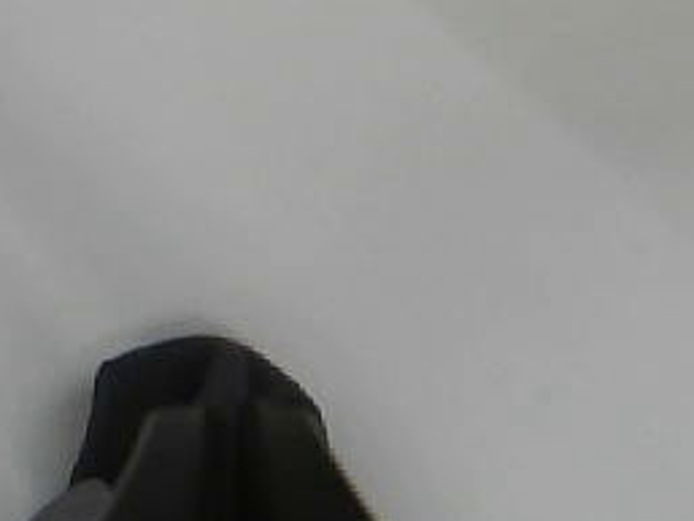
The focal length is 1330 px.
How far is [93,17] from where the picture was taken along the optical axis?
46.2cm

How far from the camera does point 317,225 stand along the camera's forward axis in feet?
1.460

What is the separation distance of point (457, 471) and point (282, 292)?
0.254 feet

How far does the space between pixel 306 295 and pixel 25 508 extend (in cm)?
11.0

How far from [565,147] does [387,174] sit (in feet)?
0.211

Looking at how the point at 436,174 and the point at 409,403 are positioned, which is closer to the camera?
the point at 409,403

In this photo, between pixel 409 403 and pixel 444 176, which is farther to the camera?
pixel 444 176

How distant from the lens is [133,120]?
1.474 feet

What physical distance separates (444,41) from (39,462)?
20.5 cm

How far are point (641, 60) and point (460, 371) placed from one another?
0.458ft

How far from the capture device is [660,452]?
434mm

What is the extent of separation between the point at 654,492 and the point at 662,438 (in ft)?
0.057

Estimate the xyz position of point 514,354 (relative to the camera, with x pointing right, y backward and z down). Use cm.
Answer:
(5.3, -43.9, 3.0)

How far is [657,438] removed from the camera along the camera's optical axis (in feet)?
1.430

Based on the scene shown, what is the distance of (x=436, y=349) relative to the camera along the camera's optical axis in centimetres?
43.5

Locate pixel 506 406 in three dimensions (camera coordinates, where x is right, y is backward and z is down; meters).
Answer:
(0.050, -0.432, 0.045)

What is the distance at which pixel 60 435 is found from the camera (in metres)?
0.406

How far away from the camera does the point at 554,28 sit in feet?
1.605

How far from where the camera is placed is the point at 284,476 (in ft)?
0.336

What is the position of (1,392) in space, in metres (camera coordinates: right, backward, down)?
(-0.106, -0.408, 0.041)
